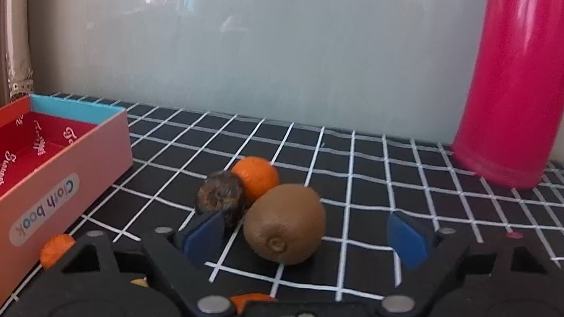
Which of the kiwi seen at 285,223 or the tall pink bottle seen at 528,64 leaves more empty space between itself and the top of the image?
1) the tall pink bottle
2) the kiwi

2

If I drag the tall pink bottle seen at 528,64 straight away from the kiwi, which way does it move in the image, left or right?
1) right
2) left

1

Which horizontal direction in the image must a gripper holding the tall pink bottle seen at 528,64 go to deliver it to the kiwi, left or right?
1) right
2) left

2

